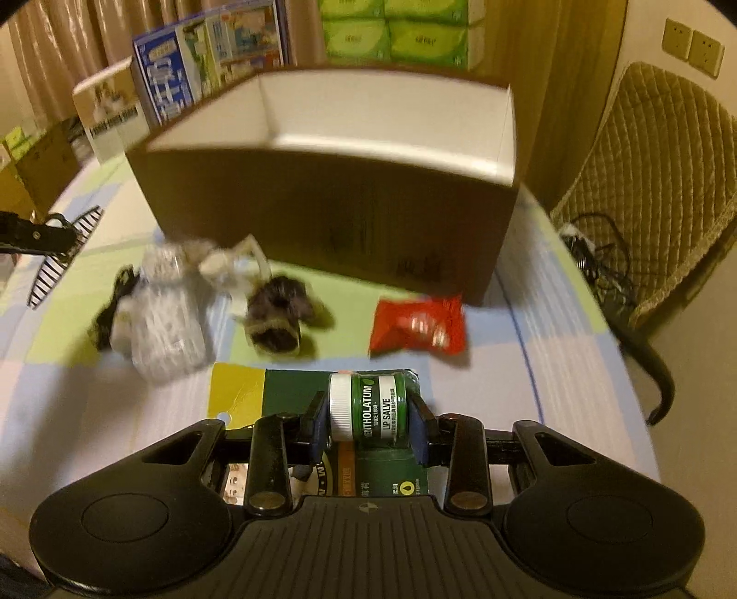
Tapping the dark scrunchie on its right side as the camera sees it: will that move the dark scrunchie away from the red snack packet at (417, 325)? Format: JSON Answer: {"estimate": "yes"}
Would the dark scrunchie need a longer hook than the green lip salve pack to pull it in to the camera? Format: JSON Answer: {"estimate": "yes"}
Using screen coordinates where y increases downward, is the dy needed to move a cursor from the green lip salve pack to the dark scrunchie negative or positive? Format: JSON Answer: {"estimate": "negative"}
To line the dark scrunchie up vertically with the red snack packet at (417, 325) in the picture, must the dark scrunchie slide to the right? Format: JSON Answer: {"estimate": "yes"}
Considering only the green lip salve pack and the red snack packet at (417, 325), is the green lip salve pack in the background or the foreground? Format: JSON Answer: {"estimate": "the foreground"}
